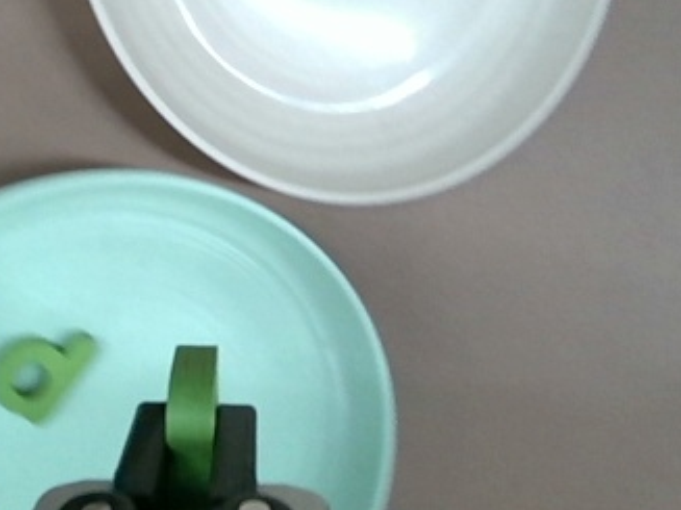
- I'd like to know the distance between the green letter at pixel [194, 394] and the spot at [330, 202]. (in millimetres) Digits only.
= 156
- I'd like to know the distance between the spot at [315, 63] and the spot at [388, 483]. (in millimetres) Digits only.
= 151
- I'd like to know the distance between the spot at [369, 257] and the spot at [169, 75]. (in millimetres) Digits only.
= 105
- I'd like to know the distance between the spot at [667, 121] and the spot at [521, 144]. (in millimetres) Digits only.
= 73
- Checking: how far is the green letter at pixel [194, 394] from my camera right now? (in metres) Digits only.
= 0.144
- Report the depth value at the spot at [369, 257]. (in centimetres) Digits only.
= 30.5
